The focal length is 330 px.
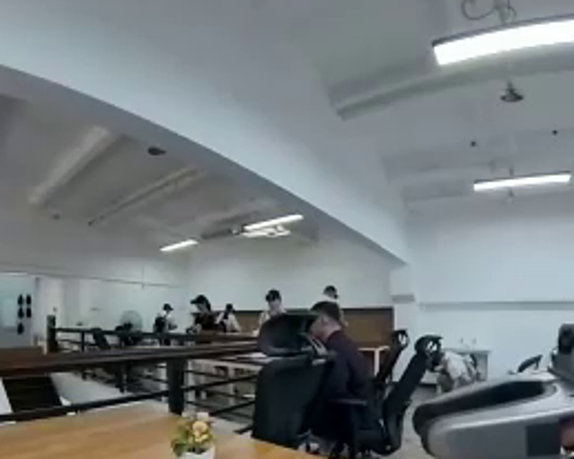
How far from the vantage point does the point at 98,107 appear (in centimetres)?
146.5

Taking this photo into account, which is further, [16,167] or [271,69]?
[16,167]

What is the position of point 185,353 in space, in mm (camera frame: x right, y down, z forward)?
(-525, 628, 1586)

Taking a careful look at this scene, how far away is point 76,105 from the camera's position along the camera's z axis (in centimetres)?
141.2

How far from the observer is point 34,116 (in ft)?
10.949

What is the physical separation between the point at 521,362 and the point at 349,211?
3.652 metres

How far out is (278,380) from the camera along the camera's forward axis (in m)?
1.042

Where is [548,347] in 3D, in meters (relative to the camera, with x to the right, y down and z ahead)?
(3.992, 1.491, 4.259)

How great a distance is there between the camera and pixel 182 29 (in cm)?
198.9

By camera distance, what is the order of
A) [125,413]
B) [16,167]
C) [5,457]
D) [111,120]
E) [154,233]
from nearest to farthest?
1. [5,457]
2. [125,413]
3. [111,120]
4. [16,167]
5. [154,233]

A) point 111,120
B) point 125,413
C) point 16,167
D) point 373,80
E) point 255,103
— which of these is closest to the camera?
point 125,413

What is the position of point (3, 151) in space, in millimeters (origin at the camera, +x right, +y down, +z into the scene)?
(-3738, -1301, 3741)

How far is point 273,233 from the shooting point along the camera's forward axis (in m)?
6.079

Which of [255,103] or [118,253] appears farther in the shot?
[118,253]

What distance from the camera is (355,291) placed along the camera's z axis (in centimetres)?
560.3

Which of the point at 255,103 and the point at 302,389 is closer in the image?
the point at 302,389

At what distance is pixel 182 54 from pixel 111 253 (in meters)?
4.522

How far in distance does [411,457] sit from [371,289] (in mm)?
3347

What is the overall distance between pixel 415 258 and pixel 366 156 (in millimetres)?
2008

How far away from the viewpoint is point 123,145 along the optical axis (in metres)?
4.095

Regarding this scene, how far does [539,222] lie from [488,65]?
3.039 meters

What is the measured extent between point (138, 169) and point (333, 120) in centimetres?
283.8

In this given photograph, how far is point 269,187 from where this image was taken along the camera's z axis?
8.518 ft
